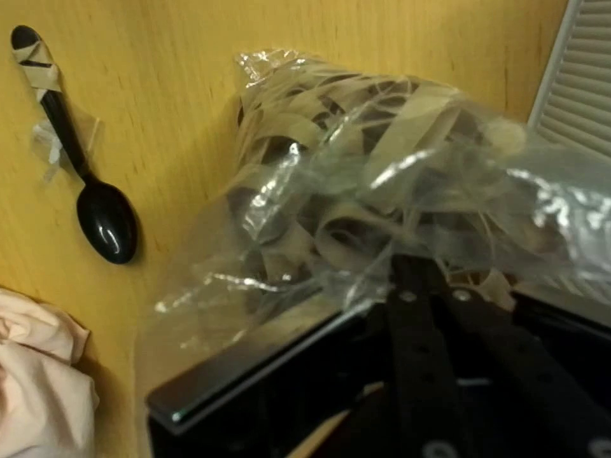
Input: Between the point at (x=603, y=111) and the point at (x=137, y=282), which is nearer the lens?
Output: The point at (x=603, y=111)
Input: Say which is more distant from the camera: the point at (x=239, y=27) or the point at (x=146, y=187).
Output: The point at (x=146, y=187)
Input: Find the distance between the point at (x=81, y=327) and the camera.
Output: 14.6 inches
